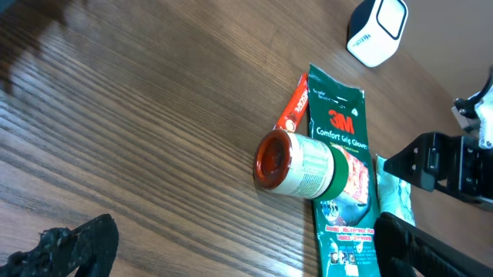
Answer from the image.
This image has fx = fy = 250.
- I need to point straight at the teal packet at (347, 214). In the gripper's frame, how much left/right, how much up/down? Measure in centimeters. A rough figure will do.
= right by 13, then down by 16
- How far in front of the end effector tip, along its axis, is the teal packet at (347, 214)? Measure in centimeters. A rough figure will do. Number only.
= 18
